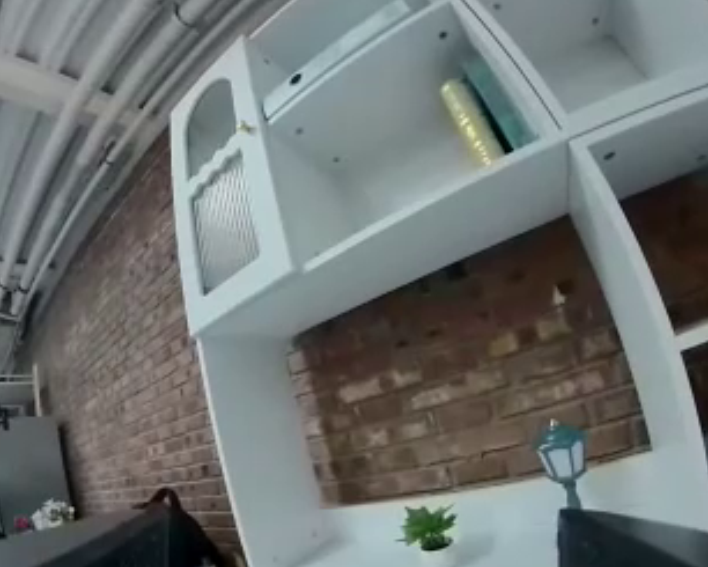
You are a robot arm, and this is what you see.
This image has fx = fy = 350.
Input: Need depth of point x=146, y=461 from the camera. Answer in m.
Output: 1.33
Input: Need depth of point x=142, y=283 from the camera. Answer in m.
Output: 1.53
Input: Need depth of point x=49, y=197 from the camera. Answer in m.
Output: 1.85
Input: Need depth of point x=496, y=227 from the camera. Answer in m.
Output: 0.58
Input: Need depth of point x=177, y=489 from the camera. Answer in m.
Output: 1.17
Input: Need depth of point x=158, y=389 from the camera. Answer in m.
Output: 1.33
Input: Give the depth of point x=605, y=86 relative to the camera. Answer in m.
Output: 0.58
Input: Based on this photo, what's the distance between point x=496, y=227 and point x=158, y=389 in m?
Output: 1.42
